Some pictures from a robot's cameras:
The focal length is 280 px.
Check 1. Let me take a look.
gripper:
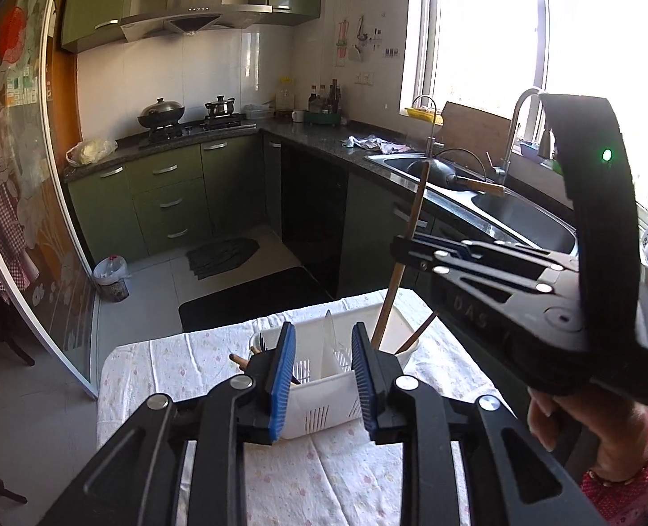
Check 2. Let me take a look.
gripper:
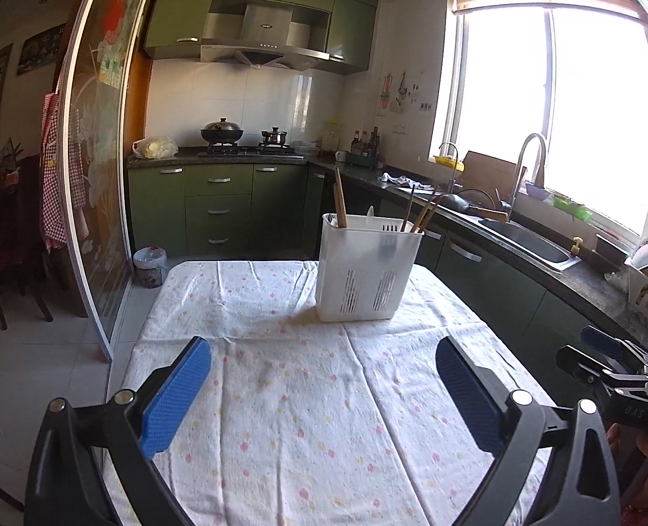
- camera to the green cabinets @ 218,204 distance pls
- 1.74 m
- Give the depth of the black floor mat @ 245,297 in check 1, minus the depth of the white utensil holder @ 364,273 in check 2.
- 1.06 m
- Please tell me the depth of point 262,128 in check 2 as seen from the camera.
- 2.11 m
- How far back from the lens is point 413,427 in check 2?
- 0.26 m
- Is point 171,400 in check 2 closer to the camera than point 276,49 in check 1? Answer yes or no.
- yes
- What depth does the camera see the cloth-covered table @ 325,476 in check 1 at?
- 0.25 m
